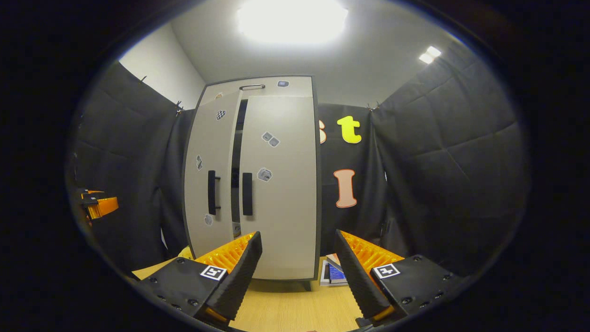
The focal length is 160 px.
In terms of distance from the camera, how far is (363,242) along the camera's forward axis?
10.6cm

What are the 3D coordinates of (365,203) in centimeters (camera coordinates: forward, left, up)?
(105.9, -55.4, -33.7)

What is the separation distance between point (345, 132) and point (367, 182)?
0.502m

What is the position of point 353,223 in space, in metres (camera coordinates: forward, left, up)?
(1.028, -0.451, -0.508)

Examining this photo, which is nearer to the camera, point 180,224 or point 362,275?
point 362,275

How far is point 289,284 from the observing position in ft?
1.277

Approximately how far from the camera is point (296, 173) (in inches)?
18.60

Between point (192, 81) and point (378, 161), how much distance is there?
2632 millimetres

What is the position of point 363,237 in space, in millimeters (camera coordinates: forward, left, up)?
(986, -551, -651)

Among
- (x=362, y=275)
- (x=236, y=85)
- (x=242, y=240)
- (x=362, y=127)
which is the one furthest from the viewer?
(x=362, y=127)

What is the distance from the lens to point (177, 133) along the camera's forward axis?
95.7 centimetres

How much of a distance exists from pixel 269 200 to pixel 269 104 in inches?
14.72

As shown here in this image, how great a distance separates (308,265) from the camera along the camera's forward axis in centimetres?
42.9

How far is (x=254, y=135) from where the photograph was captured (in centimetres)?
46.3

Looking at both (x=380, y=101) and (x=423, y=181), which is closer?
(x=423, y=181)

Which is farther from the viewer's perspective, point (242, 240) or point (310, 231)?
point (310, 231)

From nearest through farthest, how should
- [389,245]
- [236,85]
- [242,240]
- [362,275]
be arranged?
[362,275] < [242,240] < [236,85] < [389,245]

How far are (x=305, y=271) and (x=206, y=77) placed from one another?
9.335ft

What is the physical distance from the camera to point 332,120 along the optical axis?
1.209 metres

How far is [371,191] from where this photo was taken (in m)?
1.068

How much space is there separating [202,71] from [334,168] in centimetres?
246.8

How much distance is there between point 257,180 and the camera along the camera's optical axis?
442 millimetres

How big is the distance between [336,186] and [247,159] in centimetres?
81.1
